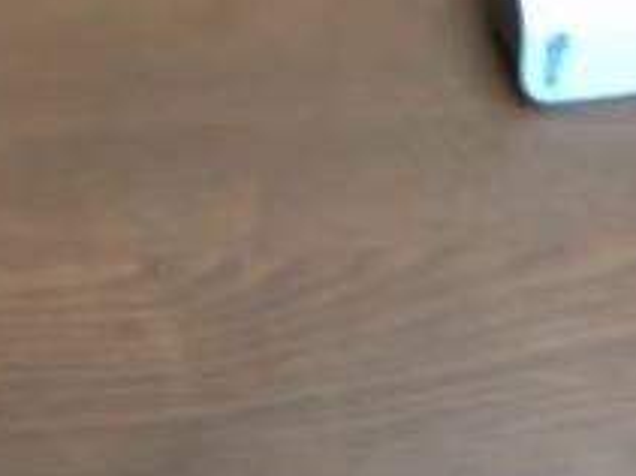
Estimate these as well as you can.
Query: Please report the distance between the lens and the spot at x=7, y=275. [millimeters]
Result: Approx. 429 mm.
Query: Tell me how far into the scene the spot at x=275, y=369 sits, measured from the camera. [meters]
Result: Approx. 0.392 m.
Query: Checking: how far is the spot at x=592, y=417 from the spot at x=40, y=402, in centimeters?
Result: Approx. 20.8 cm.
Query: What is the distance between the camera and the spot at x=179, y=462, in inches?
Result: Approx. 14.4 in.
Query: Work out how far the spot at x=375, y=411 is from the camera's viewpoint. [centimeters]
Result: Approx. 37.7 cm.
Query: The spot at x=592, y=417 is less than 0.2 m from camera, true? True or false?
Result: False.
